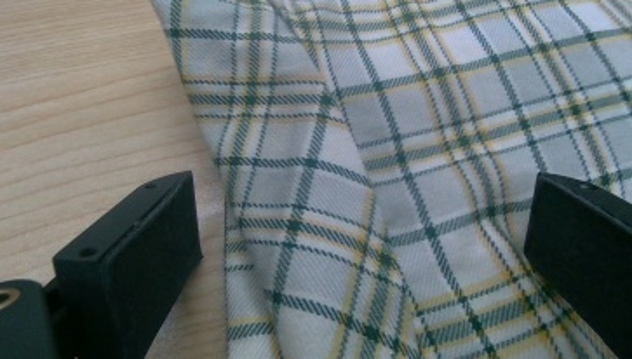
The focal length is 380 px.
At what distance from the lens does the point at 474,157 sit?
10.6 cm

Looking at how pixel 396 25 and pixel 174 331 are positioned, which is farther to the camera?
pixel 396 25

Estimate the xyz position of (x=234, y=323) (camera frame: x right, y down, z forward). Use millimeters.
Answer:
(-17, 31, 82)

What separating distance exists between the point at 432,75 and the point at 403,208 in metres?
0.044

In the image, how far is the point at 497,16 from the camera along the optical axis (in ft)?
0.413

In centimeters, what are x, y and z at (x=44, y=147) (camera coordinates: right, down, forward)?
(-8.2, -1.0, 11.6)

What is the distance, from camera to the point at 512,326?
0.088m

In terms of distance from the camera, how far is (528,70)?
116mm

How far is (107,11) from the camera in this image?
0.467ft

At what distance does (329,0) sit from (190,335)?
4.38 inches

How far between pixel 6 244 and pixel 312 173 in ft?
0.280

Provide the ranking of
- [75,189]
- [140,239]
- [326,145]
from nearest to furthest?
[140,239] < [326,145] < [75,189]

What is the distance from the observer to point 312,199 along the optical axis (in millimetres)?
80

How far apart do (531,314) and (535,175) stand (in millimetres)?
39

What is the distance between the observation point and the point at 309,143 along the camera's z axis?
87 millimetres

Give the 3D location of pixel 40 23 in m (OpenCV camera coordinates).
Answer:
(-0.102, -0.058, 0.140)

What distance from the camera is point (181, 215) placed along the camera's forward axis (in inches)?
3.17

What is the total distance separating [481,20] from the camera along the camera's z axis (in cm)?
12.5

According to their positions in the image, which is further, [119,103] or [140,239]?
[119,103]

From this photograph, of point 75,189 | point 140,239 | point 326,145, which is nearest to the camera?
point 140,239

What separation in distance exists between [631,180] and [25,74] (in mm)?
191

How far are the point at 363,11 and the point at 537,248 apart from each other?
9.2 cm

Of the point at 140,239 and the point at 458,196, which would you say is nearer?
the point at 140,239
